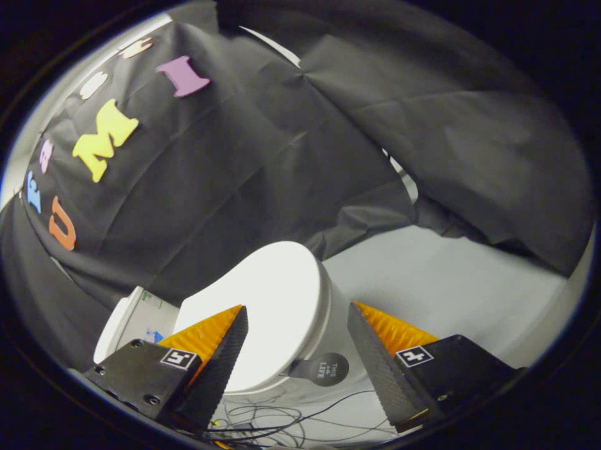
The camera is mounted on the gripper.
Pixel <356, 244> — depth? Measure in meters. 0.939 m
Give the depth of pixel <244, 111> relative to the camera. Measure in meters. 0.706 m
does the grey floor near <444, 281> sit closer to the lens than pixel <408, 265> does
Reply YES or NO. YES
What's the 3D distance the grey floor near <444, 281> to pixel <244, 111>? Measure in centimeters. 104.1 cm
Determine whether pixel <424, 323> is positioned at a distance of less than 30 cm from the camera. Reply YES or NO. NO
